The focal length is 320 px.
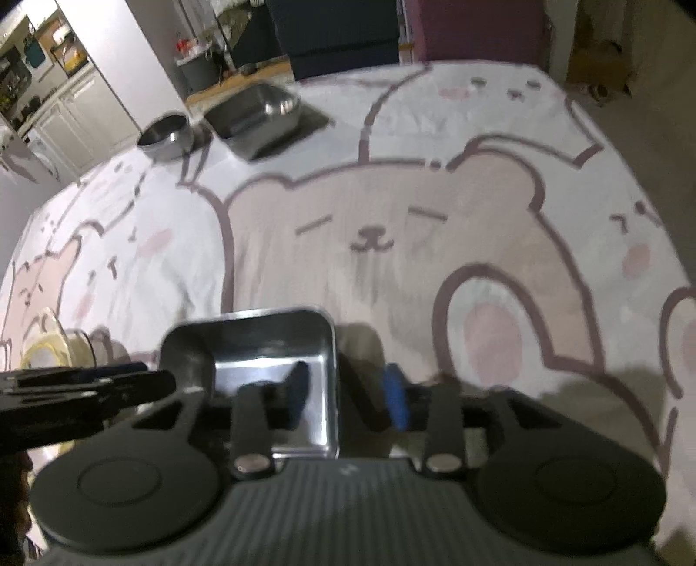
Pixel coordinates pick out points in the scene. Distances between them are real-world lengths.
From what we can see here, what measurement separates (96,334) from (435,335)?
35.9cm

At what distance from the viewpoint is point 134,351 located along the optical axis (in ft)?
0.88

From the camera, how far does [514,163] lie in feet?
0.91

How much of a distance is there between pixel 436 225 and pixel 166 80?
7.042 feet

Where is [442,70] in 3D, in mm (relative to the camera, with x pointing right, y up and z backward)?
(140, 333, -379)

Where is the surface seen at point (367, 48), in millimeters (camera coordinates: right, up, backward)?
(62, 797, -819)

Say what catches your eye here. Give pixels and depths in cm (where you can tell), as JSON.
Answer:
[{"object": "small rectangular steel tray", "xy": [261, 370], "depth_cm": 21.4}, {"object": "round steel bowl", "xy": [168, 133]}, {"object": "tablecloth", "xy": [392, 209], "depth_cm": 27.9}, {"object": "larger rectangular steel tray", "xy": [257, 113], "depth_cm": 40.1}]

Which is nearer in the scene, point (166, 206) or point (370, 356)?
point (370, 356)

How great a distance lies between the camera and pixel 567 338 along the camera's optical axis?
0.20 meters

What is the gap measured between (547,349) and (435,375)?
86 millimetres

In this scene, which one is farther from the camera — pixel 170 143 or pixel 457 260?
pixel 170 143

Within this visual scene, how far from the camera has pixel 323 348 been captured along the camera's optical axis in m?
0.21

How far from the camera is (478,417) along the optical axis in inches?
3.09

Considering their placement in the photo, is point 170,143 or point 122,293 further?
point 170,143

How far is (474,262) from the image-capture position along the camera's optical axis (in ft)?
0.79

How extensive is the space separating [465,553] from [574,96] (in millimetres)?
2454

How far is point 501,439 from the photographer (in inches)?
2.50

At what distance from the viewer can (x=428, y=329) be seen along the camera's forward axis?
0.22 m
